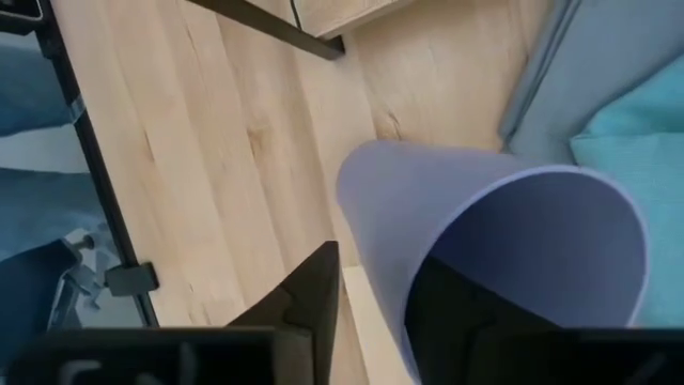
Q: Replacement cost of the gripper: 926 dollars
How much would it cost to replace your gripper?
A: Replacing the gripper would cost 926 dollars.
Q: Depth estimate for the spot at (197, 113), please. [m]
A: It's about 0.260 m away.
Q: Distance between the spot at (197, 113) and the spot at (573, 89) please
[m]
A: 0.242 m or so.
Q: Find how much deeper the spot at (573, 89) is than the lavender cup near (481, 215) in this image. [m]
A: Just about 0.027 m.
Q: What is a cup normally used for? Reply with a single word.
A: Drinking
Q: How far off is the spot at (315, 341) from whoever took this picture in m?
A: Maybe 0.061 m.
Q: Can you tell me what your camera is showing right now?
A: A gripper's dark fingers are at a lavender cup tilted over a light wood surface, with blue and teal fabric to the right and a dark-framed panel on the left.
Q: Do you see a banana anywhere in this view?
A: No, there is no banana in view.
